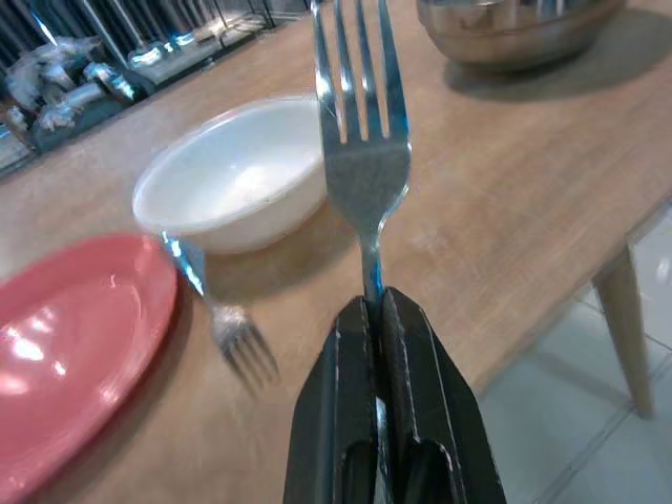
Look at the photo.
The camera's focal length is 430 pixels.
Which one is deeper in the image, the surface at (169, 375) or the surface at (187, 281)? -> the surface at (187, 281)
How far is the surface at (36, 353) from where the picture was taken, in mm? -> 263 millimetres
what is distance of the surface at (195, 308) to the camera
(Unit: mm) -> 243 millimetres
